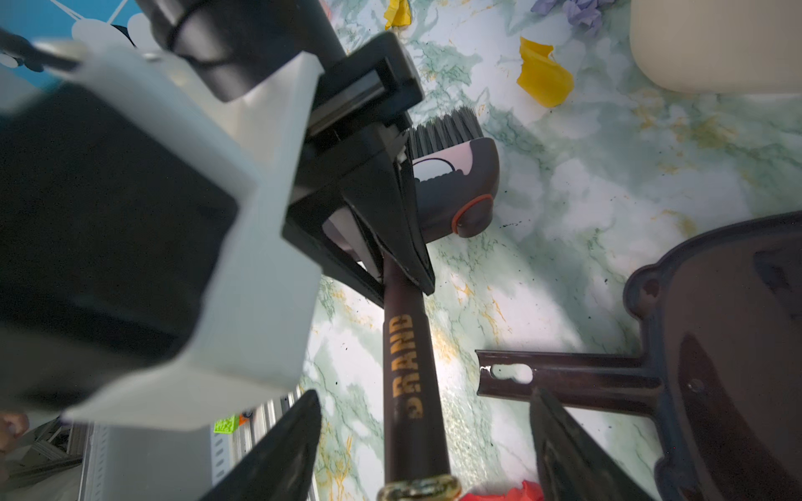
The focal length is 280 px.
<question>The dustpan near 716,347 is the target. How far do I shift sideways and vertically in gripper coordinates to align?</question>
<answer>16.3 cm right, then 3.1 cm down</answer>
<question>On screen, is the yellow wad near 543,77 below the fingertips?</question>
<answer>no</answer>
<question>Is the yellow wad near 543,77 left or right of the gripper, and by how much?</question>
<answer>9.7 cm right</answer>
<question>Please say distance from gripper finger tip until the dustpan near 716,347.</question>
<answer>approximately 17.4 cm</answer>
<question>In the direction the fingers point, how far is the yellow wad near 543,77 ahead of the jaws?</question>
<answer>approximately 18.9 cm</answer>
